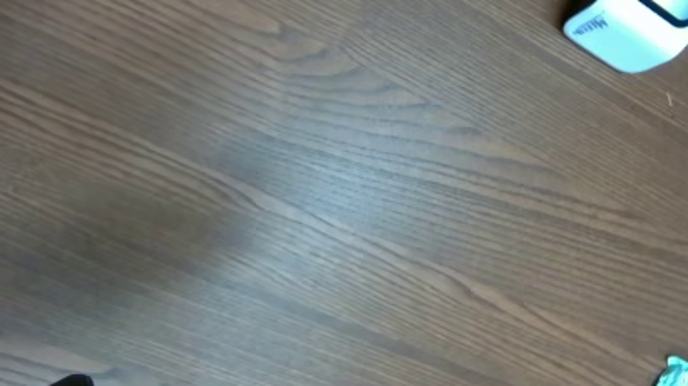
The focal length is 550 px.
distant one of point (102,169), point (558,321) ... Point (558,321).
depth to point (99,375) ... 0.397 metres.
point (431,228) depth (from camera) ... 0.455 metres.
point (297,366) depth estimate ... 0.431 metres.
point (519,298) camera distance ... 0.476 metres.
